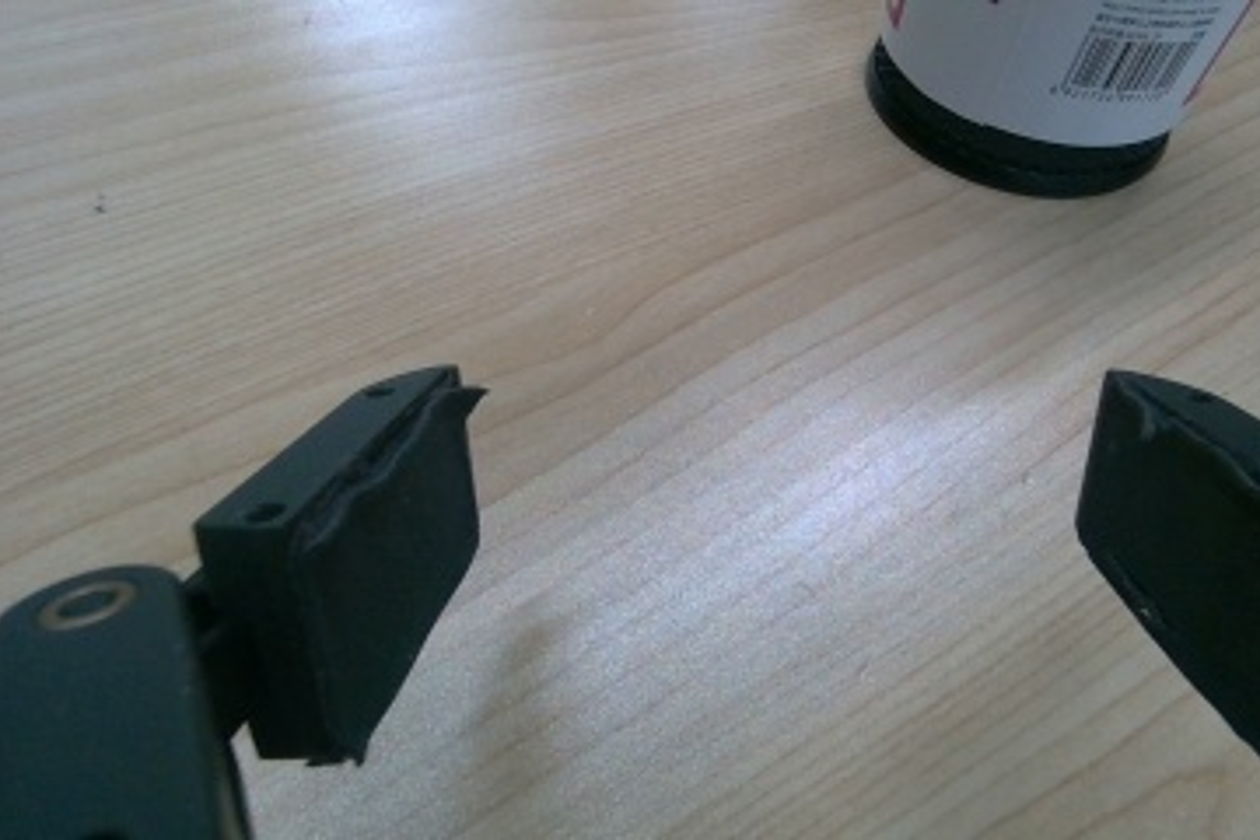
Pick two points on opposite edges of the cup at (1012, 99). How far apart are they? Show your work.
Physical size ≈ 7.5 cm
Opposite edges: (873, 99), (1191, 99)
Size in the image = 1191 - 873 = 318 px
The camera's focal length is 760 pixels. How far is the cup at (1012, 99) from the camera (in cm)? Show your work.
Depth = focal length * physical size / size in the image = 760 * 7.5 / 318 = 17.9 cm
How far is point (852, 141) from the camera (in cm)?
19.7
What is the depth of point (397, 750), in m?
0.11
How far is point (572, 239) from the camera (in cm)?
17.2
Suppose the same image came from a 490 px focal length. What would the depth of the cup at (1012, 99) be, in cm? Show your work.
Depth = focal length * physical size / size in the image = 490 * 7.5 / 318 = 11.6 cm
